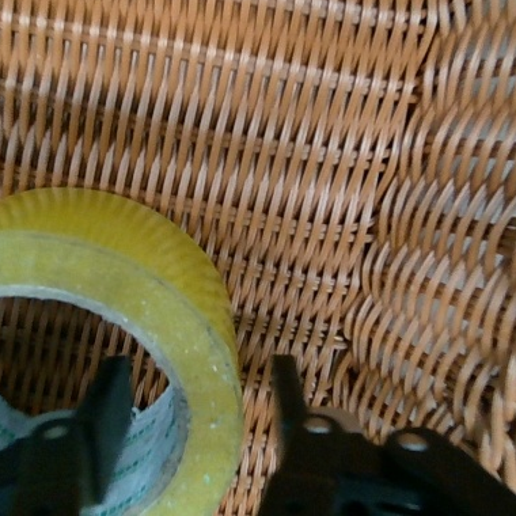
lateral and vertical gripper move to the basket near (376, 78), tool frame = 5.7 centimetres to the right, then 9.5 centimetres up
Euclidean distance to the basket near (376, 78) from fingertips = 11.2 centimetres
